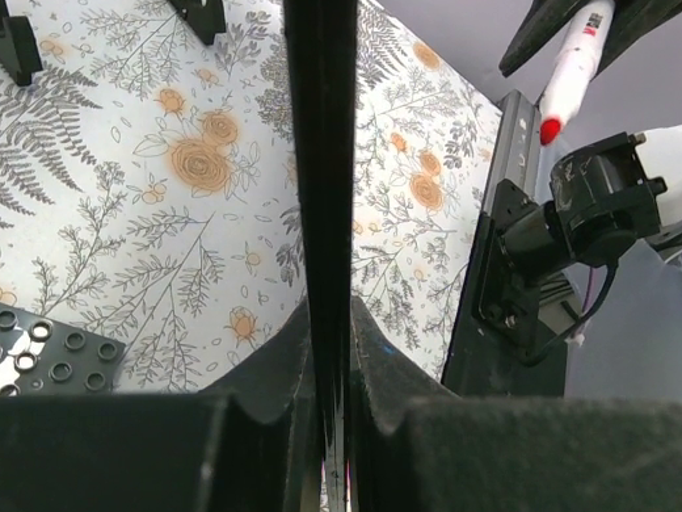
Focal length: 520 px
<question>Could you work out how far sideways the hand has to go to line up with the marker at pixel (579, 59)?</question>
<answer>2.2 inches to the right.</answer>
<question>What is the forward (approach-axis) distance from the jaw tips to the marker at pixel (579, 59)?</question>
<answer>0.9 inches.</answer>
